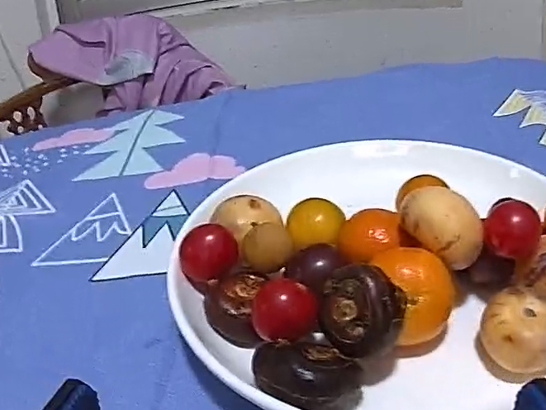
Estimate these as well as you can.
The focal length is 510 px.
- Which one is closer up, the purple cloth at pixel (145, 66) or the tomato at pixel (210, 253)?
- the tomato
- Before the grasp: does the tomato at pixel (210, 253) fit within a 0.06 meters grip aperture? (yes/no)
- yes
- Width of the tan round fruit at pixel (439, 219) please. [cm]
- 4.5 centimeters
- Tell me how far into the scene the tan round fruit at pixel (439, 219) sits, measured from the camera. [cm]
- 23.6 centimeters
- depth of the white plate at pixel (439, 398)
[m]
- 0.220 meters
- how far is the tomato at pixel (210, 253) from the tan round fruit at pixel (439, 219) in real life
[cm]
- 11.7 centimeters
